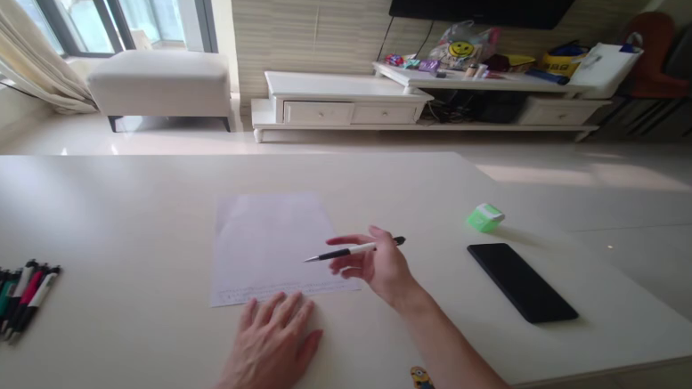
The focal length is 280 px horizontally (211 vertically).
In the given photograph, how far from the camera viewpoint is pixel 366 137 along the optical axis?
6.068 feet

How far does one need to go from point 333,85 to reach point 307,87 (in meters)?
0.173

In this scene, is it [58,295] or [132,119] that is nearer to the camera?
[58,295]

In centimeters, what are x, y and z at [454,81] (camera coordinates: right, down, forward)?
(59.5, -84.3, 178.5)

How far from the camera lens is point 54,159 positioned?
158.3 centimetres

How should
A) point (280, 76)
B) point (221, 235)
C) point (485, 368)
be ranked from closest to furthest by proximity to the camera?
point (485, 368) → point (221, 235) → point (280, 76)

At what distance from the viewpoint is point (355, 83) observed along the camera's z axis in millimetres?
1787

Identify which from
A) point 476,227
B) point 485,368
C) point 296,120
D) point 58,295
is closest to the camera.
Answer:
point 485,368

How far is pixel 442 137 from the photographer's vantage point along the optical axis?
2002 millimetres

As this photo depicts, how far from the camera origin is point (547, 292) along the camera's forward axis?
45.7cm

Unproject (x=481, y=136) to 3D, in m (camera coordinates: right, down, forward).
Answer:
(0.874, -0.493, 2.065)

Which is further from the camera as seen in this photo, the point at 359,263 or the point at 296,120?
the point at 296,120

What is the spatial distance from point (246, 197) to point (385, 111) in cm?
137.7

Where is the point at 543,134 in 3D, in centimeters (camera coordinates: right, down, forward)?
(134.3, -54.1, 223.9)

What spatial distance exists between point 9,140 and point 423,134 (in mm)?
2392

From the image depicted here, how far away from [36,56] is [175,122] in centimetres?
70.4

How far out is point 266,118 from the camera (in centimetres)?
157.8

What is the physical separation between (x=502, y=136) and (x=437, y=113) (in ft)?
1.790

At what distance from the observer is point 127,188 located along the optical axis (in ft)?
5.405

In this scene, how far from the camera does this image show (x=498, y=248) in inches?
20.87

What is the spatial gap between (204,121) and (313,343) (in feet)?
5.944

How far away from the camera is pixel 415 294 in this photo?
30.5cm

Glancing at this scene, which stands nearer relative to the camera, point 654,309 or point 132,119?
point 654,309
